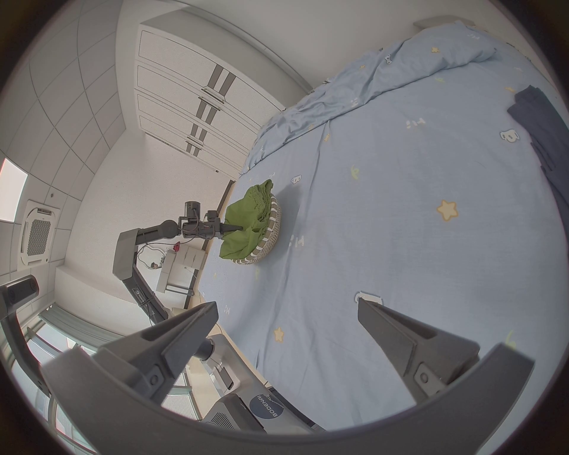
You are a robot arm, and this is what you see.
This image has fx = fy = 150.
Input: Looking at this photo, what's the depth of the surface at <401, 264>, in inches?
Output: Around 8.1 inches.
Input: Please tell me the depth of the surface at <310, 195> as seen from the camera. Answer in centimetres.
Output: It's about 44.6 centimetres away.
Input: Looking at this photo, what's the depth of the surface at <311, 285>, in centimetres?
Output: Close to 32.2 centimetres.
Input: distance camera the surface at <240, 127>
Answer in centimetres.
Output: Looks like 134.3 centimetres.
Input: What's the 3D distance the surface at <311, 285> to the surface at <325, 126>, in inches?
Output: About 23.4 inches.
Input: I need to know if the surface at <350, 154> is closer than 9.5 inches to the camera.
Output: No.
